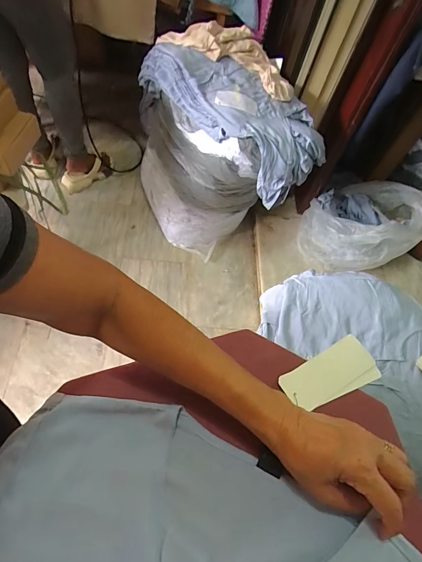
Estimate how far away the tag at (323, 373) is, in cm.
38.5
